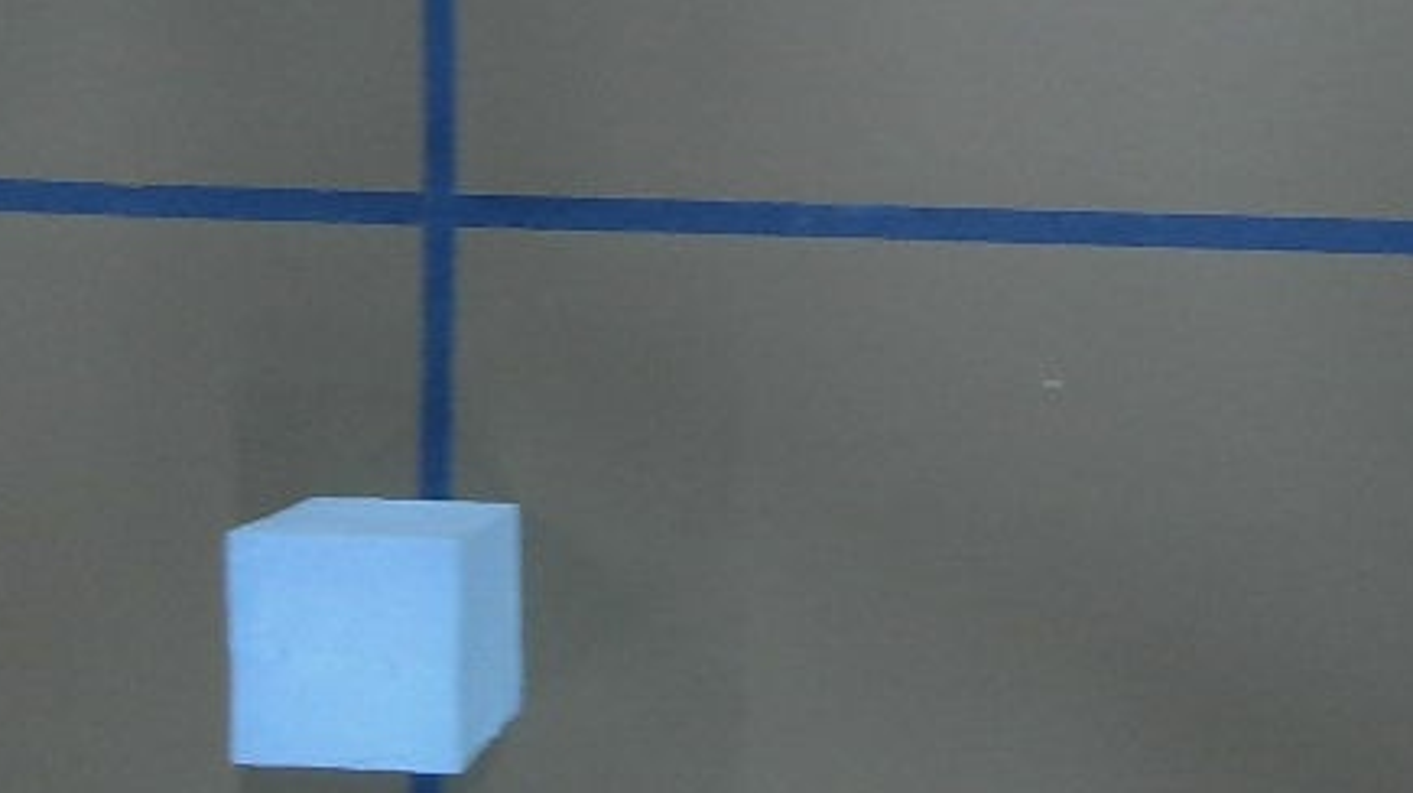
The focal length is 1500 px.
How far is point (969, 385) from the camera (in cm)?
39.0
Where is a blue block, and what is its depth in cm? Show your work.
Pixel: (371, 609)
Endpoints: (229, 635), (518, 635)
Size in the image = 518 - 229 = 289 px
Actual size ≈ 7.1 cm
Depth = focal length × actual size / size in the image = 1500 × 7.1 / 289 = 36.9 cm
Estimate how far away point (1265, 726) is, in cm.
38.1
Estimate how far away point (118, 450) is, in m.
0.41
